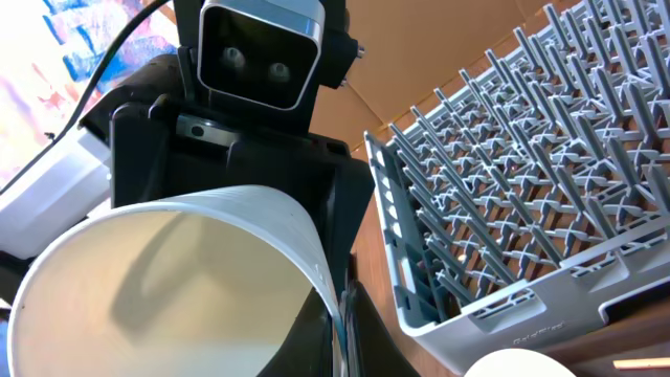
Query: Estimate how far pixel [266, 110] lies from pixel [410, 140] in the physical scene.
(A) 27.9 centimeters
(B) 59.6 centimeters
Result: (B)
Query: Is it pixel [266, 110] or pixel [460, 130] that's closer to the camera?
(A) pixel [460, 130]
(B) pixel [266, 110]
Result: (B)
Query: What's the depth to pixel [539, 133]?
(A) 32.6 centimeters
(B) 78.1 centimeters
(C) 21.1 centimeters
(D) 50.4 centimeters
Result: (D)
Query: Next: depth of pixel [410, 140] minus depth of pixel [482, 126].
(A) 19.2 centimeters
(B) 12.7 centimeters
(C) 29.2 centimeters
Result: (B)
